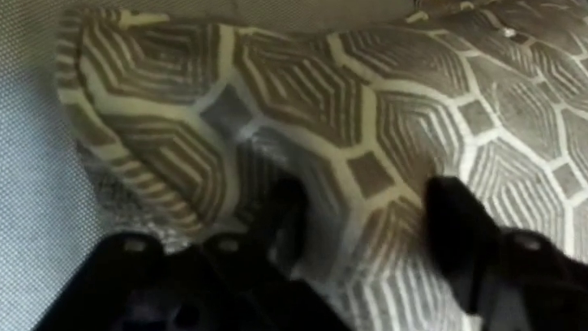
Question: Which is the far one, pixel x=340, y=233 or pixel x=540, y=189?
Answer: Pixel x=540, y=189

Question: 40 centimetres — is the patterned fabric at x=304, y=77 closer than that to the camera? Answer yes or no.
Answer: Yes

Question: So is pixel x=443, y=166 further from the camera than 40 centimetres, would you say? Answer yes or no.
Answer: No

